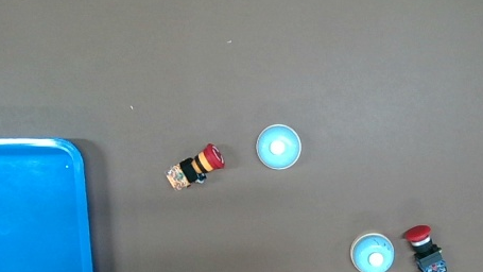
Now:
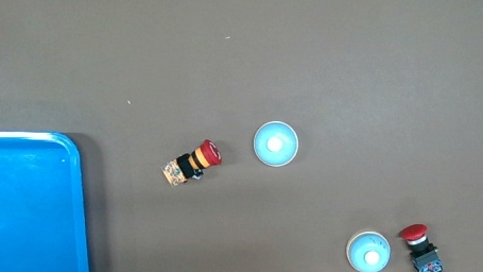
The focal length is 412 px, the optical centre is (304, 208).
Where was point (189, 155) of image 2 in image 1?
[192, 159]
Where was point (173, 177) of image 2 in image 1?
[176, 182]
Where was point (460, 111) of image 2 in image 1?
[462, 111]
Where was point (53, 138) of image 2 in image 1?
[57, 144]
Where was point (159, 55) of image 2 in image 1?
[161, 60]
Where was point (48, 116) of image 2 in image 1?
[51, 122]
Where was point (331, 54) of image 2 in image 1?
[333, 57]
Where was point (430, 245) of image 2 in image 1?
[434, 246]
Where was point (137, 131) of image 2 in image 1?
[140, 136]
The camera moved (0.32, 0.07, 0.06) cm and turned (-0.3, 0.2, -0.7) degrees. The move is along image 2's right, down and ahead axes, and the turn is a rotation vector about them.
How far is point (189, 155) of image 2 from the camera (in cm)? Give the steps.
Same point in image 1: (192, 159)
Lens distortion: small
Corrected for the turn = (192, 159) rotated by (0.3, -0.2, 0.7) degrees = (191, 155)
Shift in x = 191 - 189 = 2 px, too small to triangulate
Estimated depth: about 56.9 cm
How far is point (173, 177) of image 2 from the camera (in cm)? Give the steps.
Same point in image 1: (176, 182)
Lens distortion: small
Corrected for the turn = (176, 182) rotated by (0.3, -0.2, 0.7) degrees = (175, 178)
Shift in x = 175 - 173 = 2 px, too small to triangulate
Estimated depth: about 57.1 cm
